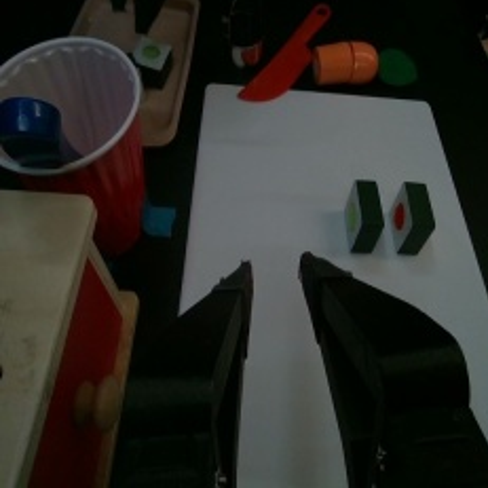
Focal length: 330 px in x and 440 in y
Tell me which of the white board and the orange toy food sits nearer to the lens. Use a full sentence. From the camera's viewpoint, the closer of the white board and the orange toy food is the white board.
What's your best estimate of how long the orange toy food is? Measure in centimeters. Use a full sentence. Physically, the orange toy food is about 7.4cm in length.
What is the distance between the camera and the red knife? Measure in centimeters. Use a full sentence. Along the camera's viewing axis, the red knife is 37.7cm out.
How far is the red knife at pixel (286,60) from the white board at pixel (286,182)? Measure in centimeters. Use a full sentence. The estimated distance from the white board to the red knife is 13.6cm.
